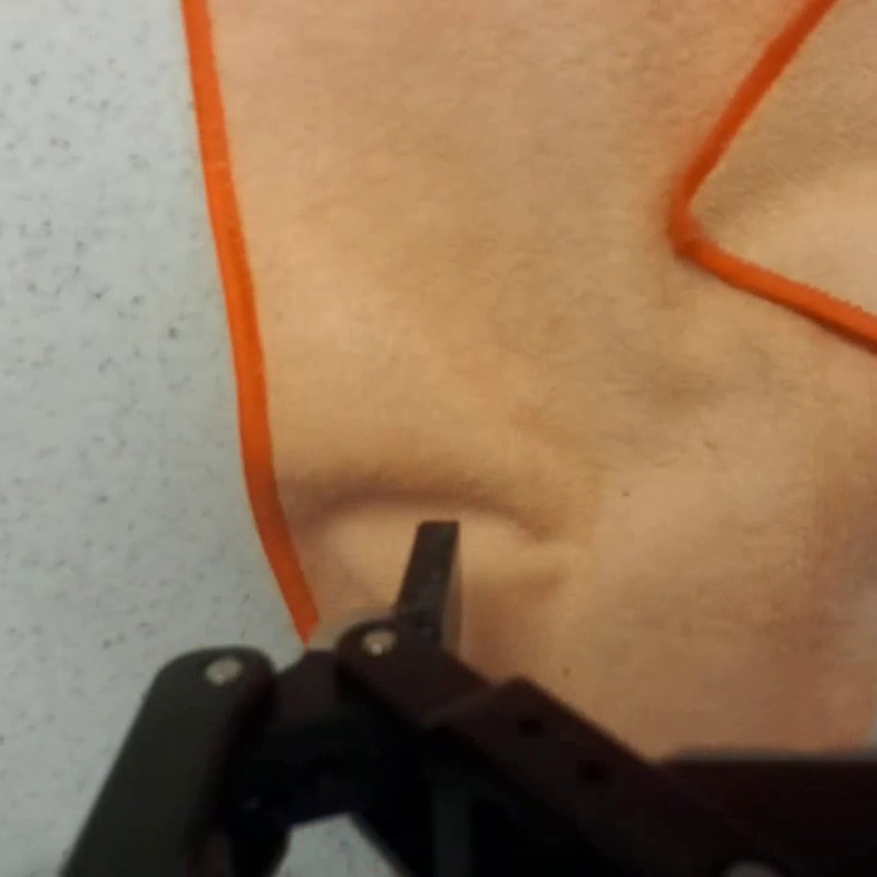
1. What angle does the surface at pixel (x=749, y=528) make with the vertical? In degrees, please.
59°
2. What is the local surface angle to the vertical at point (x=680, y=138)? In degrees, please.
84°
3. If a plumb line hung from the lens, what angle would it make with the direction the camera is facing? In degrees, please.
13°
